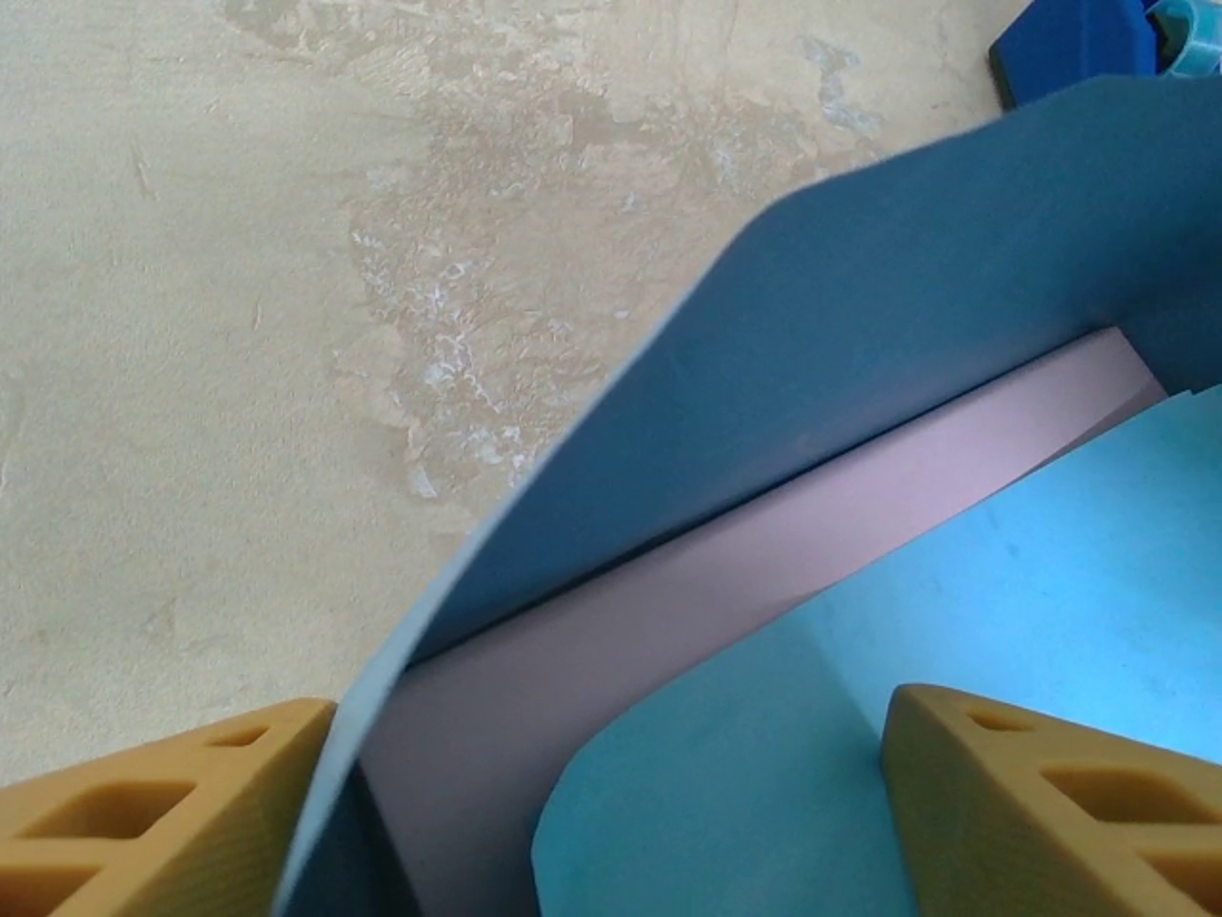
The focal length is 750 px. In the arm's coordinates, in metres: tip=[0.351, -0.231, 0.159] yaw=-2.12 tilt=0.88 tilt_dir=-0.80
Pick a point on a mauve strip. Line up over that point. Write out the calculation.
Mauve strip: pixel (764, 575)
Spot straight below the gripper: (609, 725)
Error right in the picture ≈ 0.020 m
Error up in the picture ≈ 0.019 m
Picture right, in the arm's axes = (cos(yaw), sin(yaw)) = (cos(-2.12), sin(-2.12)) = (-0.522, -0.853)
Picture up, in the arm's axes = (-sin(yaw), cos(yaw)) = (0.853, -0.522)
Move = error right × picture right + error up × picture up = 0.020 × (-0.522, -0.853) + 0.019 × (0.853, -0.522) = (0.006, -0.027) m
New position = tip + move = (0.351, -0.231) + (0.006, -0.027) = (0.357, -0.258) m
Distance to move = √(0.006² + (-0.027)²) = 0.028 m
Lined up already (within 0.02 m)? 0.028 ≥ 0.02, so no
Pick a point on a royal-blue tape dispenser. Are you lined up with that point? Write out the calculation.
Royal-blue tape dispenser: pixel (1079, 46)
Spot straight below the gripper: (609, 725)
Error right in the picture ≈ 0.256 m
Error up in the picture ≈ 0.308 m
Picture right, in the arm's axes = (cos(yaw), sin(yaw)) = (cos(-2.12), sin(-2.12)) = (-0.522, -0.853)
Picture up, in the arm's axes = (-sin(yaw), cos(yaw)) = (0.853, -0.522)
Move = error right × picture right + error up × picture up = 0.256 × (-0.522, -0.853) + 0.308 × (0.853, -0.522) = (0.129, -0.379) m
New position = tip + move = (0.351, -0.231) + (0.129, -0.379) = (0.480, -0.610) m
Distance to move = √(0.129² + (-0.379)²) = 0.400 m
Lined up (within 0.02 m)? 0.400 ≥ 0.02, so no
